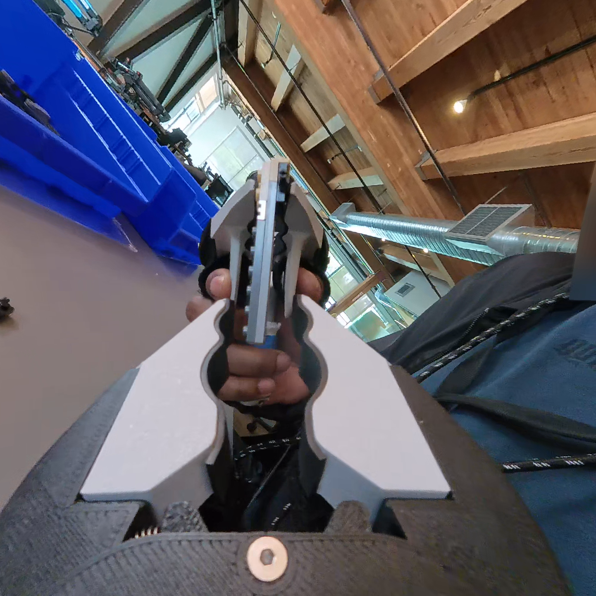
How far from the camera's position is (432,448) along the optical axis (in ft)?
0.23

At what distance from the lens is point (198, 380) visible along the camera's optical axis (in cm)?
8.5

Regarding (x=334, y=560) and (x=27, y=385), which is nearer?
(x=334, y=560)

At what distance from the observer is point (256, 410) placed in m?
0.26

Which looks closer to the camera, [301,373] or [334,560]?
[334,560]

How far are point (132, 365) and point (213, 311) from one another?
0.535 feet

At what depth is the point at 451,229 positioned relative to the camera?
3.88 m

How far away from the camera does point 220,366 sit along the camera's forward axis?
0.330ft

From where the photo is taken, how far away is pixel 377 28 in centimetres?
432.3

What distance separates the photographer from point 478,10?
2853mm

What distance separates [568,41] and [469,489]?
3834mm

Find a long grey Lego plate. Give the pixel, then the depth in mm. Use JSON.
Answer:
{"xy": [259, 277], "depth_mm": 132}

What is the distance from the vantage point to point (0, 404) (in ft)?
0.44

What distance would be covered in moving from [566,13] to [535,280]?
349.0cm

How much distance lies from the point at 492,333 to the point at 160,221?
42.8cm

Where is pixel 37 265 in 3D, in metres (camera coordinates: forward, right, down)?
(0.231, -0.192, -0.023)

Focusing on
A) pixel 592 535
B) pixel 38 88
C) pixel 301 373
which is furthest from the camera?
pixel 38 88

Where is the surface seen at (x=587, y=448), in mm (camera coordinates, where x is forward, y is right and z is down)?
(170, 140, 75)
